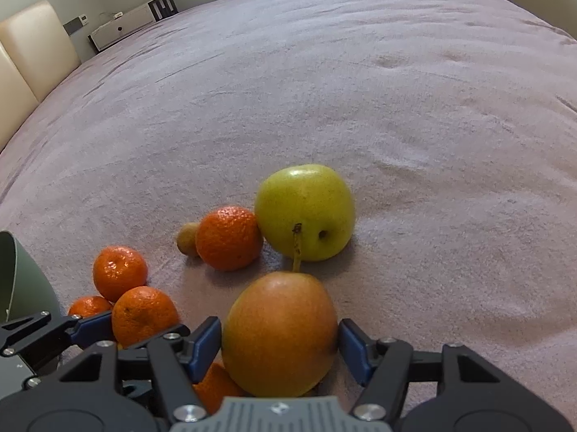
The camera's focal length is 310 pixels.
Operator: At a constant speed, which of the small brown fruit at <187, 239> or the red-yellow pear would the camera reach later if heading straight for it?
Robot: the small brown fruit
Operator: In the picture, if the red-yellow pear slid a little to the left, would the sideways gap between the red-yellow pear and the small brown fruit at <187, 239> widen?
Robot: no
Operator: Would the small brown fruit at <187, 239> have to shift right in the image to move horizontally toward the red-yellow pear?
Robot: yes
